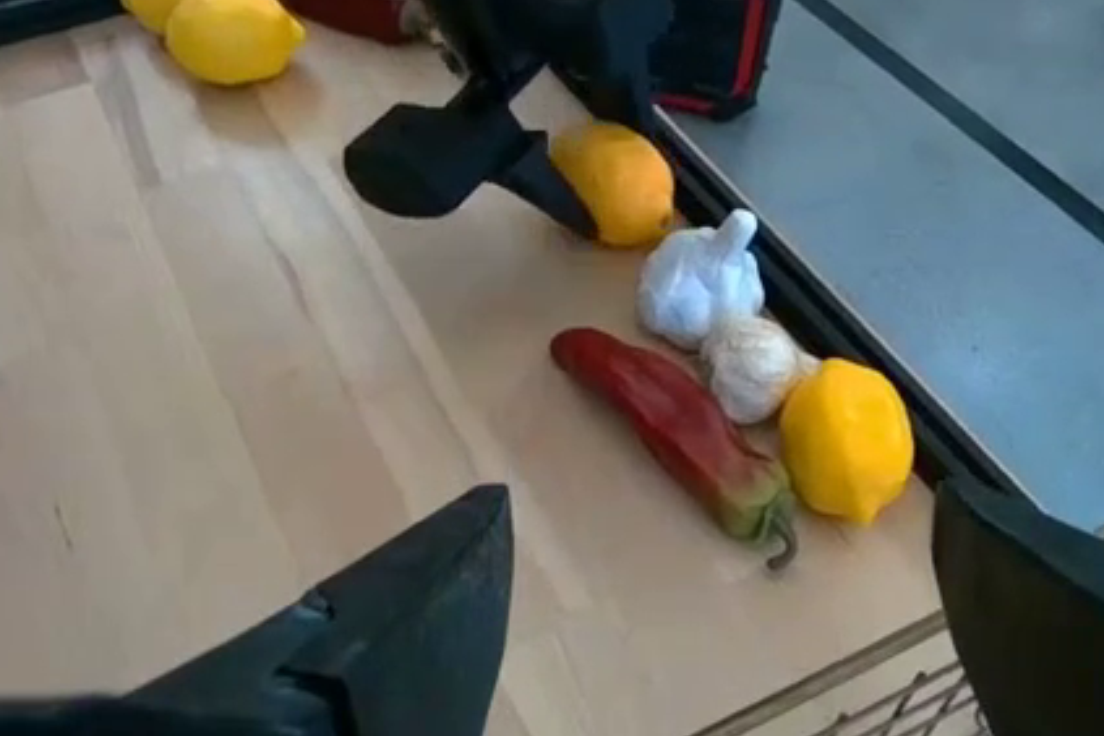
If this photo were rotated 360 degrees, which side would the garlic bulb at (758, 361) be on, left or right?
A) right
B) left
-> A)
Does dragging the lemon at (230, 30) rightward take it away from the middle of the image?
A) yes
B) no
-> B)
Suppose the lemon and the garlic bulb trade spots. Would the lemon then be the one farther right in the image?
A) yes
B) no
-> A)
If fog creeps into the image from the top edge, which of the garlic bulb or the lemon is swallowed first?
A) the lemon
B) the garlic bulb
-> A)
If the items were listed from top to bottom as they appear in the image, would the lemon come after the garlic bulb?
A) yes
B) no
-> B)
